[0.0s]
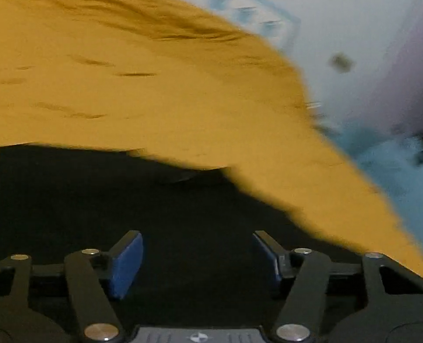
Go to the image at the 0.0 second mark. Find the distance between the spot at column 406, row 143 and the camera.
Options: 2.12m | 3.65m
2.12m
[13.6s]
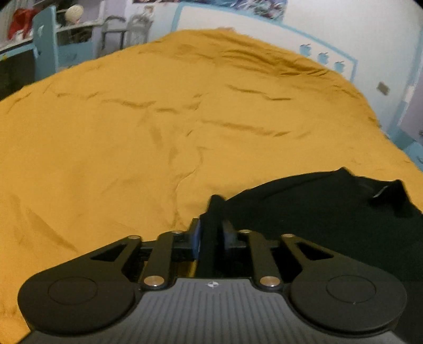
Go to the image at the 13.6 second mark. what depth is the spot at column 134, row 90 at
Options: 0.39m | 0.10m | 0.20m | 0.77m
0.39m
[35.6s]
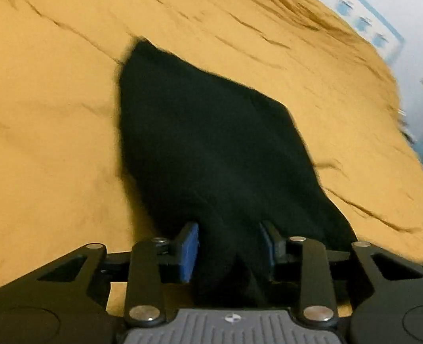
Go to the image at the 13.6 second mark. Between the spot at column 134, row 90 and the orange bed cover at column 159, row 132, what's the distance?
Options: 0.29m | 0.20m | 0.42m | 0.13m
0.20m
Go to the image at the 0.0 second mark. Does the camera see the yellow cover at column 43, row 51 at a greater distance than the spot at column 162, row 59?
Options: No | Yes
No
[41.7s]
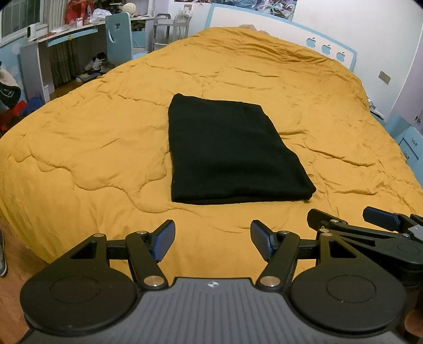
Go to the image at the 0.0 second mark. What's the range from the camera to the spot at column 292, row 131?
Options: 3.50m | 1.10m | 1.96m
1.10m
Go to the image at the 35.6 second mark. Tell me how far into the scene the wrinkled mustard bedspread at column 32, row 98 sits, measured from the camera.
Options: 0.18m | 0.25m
0.25m
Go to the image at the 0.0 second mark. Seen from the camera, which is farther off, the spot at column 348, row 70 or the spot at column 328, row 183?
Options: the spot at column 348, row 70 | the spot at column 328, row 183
the spot at column 348, row 70
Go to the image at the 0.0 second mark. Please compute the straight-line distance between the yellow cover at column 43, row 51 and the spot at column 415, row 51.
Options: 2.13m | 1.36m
2.13m
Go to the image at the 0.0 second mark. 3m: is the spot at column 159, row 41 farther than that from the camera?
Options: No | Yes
No
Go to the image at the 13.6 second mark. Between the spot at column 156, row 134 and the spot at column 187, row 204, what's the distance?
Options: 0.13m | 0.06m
0.13m
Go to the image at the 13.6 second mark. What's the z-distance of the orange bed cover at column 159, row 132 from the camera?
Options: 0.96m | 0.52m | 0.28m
0.28m
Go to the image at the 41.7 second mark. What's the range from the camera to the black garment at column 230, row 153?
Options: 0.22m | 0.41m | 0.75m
0.41m
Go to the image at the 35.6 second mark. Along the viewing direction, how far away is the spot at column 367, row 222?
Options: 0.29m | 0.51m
0.51m
